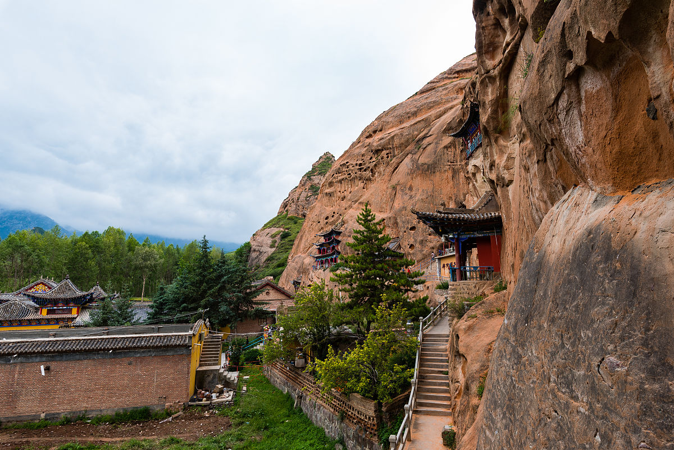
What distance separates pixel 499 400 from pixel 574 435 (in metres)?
1.72

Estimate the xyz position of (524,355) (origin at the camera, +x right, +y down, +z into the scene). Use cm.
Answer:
(264, 184, 477)

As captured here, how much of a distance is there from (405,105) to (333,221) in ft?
64.8

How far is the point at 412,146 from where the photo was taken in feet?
135

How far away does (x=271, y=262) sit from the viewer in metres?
70.5

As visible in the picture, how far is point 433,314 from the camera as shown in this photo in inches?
662

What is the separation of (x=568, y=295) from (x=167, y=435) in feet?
51.8

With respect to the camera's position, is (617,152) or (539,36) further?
(539,36)

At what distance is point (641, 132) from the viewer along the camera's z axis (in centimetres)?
392

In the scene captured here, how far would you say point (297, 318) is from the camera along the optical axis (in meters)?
16.8

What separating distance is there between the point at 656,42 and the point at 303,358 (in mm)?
17869

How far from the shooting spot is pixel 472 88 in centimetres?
1692

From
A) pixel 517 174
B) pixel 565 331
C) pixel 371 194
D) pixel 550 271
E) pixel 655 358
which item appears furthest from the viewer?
pixel 371 194

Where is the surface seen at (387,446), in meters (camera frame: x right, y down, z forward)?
(1.61, 7.10, 10.83)

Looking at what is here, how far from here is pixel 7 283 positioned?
145ft

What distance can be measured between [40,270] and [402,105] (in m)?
55.5

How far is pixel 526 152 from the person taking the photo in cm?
792

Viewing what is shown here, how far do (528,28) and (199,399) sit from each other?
65.4ft

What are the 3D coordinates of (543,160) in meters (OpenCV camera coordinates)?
(3.98, -1.23, 6.50)

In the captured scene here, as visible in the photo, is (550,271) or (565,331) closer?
(565,331)

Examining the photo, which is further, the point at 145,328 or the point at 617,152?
the point at 145,328

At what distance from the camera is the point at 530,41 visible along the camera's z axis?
8.41 metres

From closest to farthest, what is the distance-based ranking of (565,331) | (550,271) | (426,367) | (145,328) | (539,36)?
(565,331)
(550,271)
(539,36)
(426,367)
(145,328)
